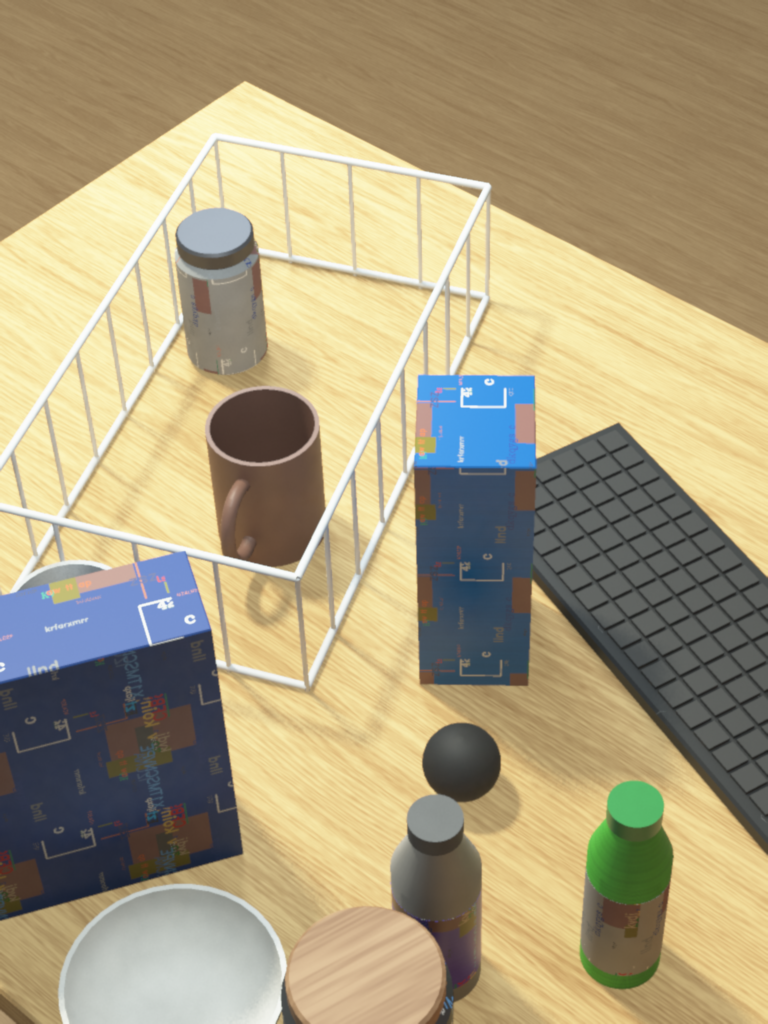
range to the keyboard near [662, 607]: 1.3 meters
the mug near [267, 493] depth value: 1.3 meters
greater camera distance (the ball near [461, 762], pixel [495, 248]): pixel [495, 248]
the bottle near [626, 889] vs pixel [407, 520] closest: the bottle near [626, 889]
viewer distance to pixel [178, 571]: 1.1 meters
